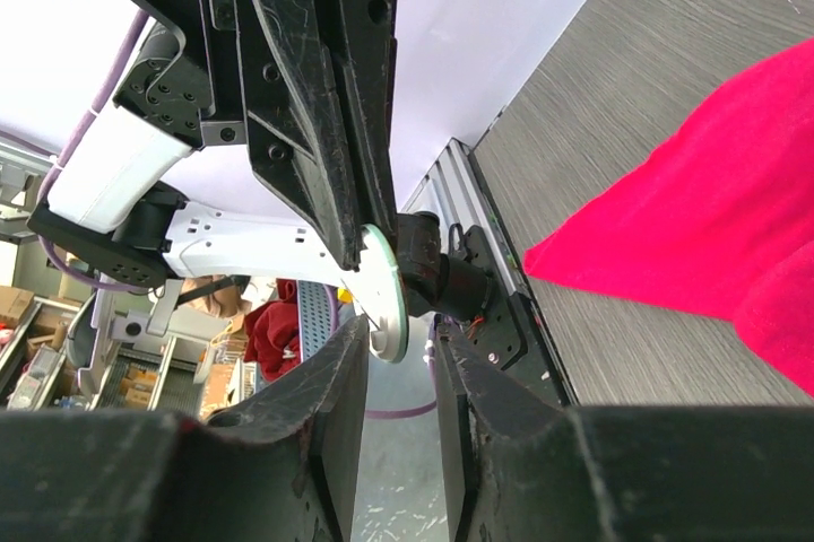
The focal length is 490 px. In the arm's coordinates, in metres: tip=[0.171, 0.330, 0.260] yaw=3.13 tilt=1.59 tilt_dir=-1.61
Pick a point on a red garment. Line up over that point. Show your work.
Red garment: pixel (735, 234)
Spot straight below the gripper: (399, 328)
Error right in the picture ≈ 0.038 m
Error up in the picture ≈ 0.137 m
Picture right, in the arm's axes = (cos(yaw), sin(yaw)) = (cos(3.13), sin(3.13)) = (-1.000, 0.012)
Picture up, in the arm's axes = (-sin(yaw), cos(yaw)) = (-0.012, -1.000)
Move = error right × picture right + error up × picture up = 0.038 × (-1.000, 0.012) + 0.137 × (-0.012, -1.000) = (-0.040, -0.137) m
Goal = tip + move = (0.171, 0.330) + (-0.040, -0.137) = (0.131, 0.193) m
Length of the move = √((-0.040)² + (-0.137)²) = 0.143 m
Lined up before moving (within 0.02 m)? 0.143 ≥ 0.02, so no
